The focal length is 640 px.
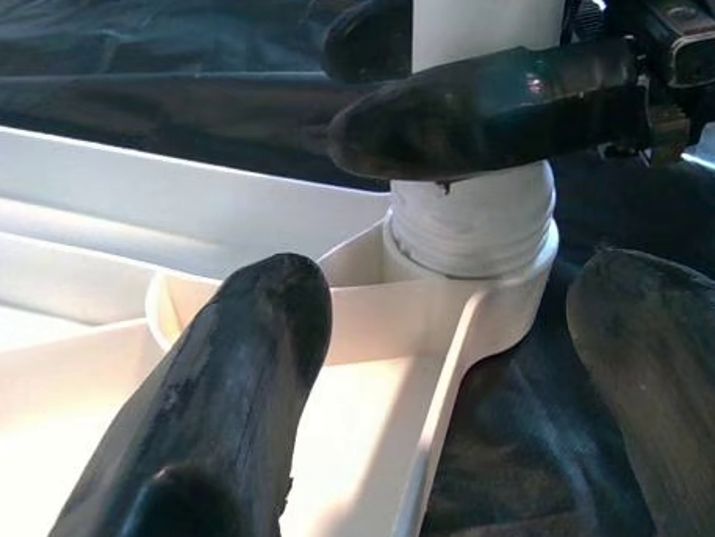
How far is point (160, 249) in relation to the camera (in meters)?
0.229

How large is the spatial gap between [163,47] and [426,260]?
0.753 feet

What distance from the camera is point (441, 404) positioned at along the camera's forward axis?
14.7 centimetres

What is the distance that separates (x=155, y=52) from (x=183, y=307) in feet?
0.693

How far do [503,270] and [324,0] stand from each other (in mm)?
265

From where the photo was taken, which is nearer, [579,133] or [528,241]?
[579,133]

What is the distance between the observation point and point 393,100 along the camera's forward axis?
0.136 meters

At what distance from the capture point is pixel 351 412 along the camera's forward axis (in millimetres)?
172

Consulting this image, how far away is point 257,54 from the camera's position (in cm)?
32.7

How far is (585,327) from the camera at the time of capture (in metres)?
0.096

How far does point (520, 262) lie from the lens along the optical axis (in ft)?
0.582

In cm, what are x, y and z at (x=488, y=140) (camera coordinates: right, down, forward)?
(2.8, -2.7, 13.0)

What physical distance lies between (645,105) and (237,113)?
194 millimetres

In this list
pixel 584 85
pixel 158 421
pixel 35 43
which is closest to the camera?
pixel 158 421

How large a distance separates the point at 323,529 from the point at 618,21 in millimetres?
133

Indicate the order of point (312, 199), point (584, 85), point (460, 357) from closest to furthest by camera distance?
point (584, 85), point (460, 357), point (312, 199)

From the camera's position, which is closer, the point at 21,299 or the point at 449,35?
the point at 449,35

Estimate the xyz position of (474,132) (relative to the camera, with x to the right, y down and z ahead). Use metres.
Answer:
(0.024, -0.028, 0.129)

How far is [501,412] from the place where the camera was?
0.580 feet

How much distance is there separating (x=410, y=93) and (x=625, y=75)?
46mm

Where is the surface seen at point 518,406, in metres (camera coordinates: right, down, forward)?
(0.046, 0.039, 0.178)

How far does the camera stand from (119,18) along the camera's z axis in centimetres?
37.7

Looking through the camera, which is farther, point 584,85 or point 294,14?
point 294,14
